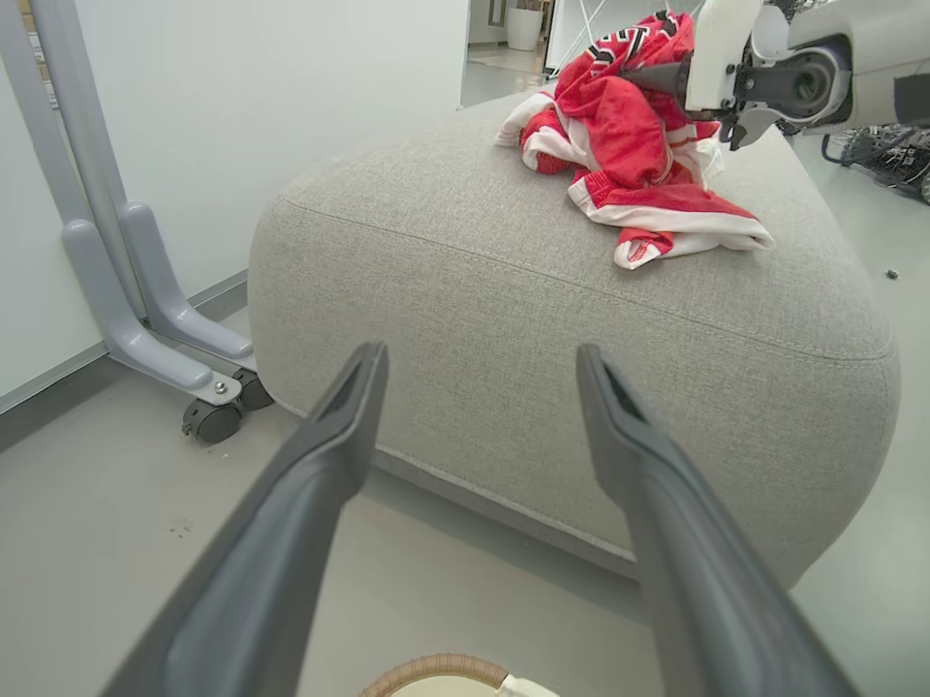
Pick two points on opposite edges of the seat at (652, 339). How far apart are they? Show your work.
Physical span: about 51.6 cm
Opposite edges: (249, 275), (899, 379)
Span in pixels = sqrt((899 - 249)^2 + (379 - 275)^2) = 658 px
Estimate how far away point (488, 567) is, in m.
0.498
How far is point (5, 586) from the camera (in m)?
0.423
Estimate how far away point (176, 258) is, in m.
0.663
